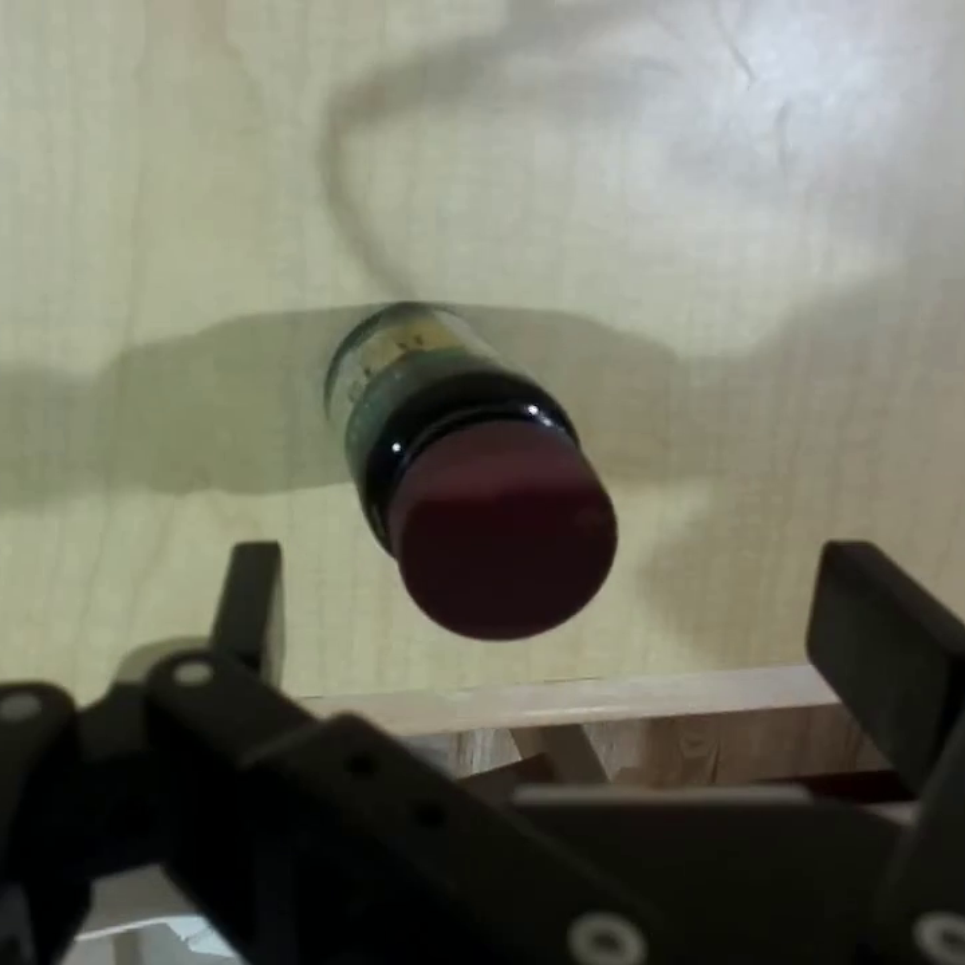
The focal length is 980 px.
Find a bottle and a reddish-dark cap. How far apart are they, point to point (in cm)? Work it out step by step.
Bottle: pixel (479, 484), depth ≈ 17.4 cm
Reddish-dark cap: pixel (503, 531), depth ≈ 17.6 cm
Offset across the image ≈ 1.0 cm
Depth offset = 17.6 - 17.4 = 0.2 cm
Total distance = sqrt(offset across the image^2 + depth offset^2) = sqrt(1.0^2 + 0.2^2) = 1.0 cm
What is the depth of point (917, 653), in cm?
13.1
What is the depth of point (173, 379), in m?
0.253
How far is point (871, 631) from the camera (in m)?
0.143
